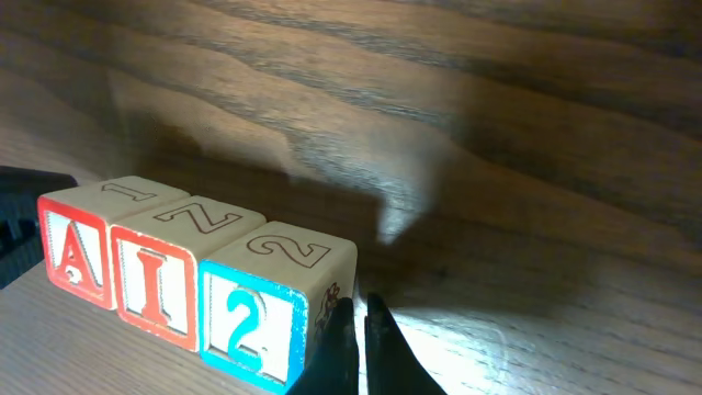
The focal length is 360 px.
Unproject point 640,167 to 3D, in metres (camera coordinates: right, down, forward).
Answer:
(0.060, -0.006, 0.072)

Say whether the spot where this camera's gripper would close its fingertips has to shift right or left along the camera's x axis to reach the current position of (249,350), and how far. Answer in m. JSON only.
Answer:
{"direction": "left", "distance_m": 0.023}

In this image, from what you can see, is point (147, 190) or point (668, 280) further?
point (147, 190)

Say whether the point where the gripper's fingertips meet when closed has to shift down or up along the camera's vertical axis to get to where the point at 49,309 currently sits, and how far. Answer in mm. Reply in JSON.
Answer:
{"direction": "down", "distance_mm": 21}

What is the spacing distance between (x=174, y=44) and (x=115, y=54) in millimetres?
27

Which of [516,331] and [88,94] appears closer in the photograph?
[516,331]

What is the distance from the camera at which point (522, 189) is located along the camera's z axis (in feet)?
0.27

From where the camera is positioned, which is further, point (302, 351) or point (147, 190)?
point (147, 190)

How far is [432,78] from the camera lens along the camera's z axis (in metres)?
0.08

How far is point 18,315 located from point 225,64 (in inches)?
7.45

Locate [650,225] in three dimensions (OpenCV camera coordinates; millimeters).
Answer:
(63, 6, 73)

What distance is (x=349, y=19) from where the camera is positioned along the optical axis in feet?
0.28

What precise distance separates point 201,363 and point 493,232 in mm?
121

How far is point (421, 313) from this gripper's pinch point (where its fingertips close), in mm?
21

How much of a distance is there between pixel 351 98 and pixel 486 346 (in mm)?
73

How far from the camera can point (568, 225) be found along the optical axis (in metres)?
0.08

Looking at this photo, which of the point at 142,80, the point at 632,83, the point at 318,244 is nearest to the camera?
the point at 632,83

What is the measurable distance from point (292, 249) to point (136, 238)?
0.04 metres

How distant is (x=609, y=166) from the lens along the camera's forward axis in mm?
74

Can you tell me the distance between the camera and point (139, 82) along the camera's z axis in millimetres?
116

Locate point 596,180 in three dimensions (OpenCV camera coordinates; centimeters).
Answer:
(5.3, -0.3, 7.5)

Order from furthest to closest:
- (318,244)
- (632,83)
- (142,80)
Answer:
(142,80) > (318,244) > (632,83)

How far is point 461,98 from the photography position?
0.266ft

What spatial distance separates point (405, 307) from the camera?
99 mm

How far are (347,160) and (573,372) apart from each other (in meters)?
0.08

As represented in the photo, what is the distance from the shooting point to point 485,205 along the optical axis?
0.278ft

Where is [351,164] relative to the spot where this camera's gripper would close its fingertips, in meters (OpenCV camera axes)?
(0.001, -0.043, 0.000)
